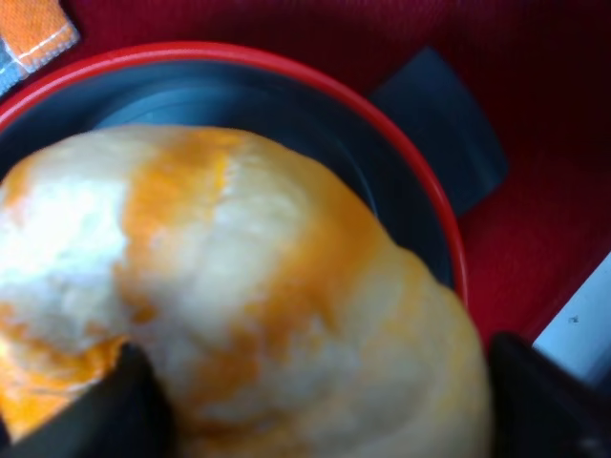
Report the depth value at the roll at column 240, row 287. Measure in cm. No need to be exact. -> I'd say 8 cm.
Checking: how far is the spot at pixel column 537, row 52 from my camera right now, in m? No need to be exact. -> The camera is 0.22 m from the spot at pixel column 537, row 52.
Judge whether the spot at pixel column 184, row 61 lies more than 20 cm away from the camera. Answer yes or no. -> No.
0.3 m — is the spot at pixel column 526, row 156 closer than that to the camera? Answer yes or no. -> Yes.
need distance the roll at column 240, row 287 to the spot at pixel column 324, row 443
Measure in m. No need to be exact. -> Close to 0.03 m.
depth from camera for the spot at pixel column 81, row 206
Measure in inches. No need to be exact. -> The spot at pixel column 81, row 206 sits about 4 in away.
